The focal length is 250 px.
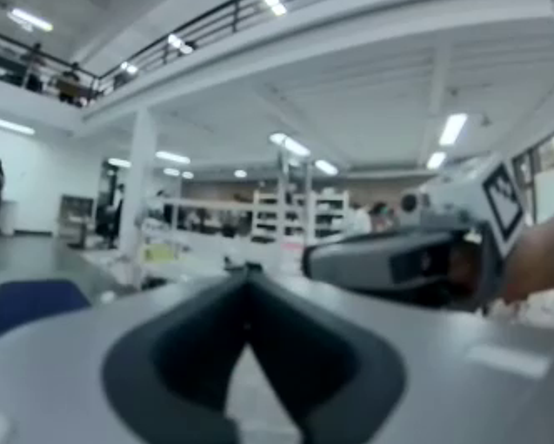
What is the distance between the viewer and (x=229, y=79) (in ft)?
6.760

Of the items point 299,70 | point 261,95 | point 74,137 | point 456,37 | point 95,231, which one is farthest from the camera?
point 95,231

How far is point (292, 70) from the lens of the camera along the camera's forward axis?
6.259 feet

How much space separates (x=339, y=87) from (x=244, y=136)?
7.873 ft

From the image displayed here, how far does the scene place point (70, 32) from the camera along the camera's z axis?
4.370 metres

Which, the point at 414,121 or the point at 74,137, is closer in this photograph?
the point at 414,121

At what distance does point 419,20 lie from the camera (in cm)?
129.6

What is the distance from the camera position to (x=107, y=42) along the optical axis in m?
4.133

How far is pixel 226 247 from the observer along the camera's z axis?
2.712 m

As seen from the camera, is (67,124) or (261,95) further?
(67,124)

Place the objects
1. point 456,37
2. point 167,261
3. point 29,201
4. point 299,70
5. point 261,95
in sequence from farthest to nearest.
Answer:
point 29,201
point 167,261
point 261,95
point 299,70
point 456,37

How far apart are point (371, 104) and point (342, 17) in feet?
5.744

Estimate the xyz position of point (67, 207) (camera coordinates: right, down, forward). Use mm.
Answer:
(-4763, -54, 4686)

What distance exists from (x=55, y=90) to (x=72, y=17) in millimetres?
2892

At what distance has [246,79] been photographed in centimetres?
205.6

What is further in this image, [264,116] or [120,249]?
[264,116]

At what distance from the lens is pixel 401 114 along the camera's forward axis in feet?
10.930

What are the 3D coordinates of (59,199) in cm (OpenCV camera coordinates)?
(-489.0, -22.2, 450.8)

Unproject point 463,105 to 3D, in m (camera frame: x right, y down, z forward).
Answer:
(2.702, -1.451, 2.935)

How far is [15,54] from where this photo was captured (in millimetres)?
2459

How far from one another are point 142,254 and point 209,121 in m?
2.430

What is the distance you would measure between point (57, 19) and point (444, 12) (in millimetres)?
8544

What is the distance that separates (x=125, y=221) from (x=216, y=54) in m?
2.286
